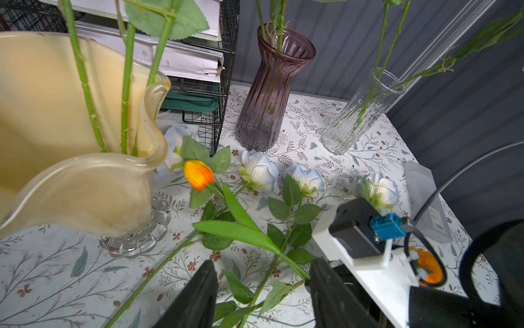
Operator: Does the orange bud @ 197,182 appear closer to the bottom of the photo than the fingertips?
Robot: Nope.
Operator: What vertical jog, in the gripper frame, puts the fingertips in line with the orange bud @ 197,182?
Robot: The gripper's vertical error to the orange bud @ 197,182, expressed in its own frame, is 46 millimeters down.
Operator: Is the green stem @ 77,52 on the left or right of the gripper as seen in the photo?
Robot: Horizontally, the green stem @ 77,52 is offset from the gripper to the left.
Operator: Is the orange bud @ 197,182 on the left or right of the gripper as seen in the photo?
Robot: Horizontally, the orange bud @ 197,182 is offset from the gripper to the left.
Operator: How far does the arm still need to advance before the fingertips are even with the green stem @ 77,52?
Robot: Moving straight along its axis, the tool tip reaches the level of the green stem @ 77,52 after 90 millimeters.
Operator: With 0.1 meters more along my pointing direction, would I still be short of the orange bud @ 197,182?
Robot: yep
